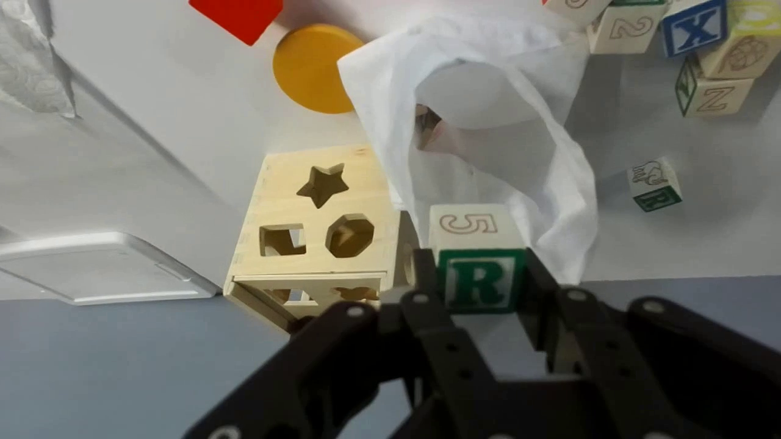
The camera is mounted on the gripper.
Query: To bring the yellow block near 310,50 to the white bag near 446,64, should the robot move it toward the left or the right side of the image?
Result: right
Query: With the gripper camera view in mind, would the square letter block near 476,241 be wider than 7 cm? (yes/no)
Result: no
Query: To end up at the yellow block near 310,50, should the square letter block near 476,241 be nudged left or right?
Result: left
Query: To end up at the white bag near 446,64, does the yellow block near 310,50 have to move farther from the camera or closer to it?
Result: closer
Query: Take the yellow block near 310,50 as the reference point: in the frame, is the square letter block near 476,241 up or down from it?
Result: down
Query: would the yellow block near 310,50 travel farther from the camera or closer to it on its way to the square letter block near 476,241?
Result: closer
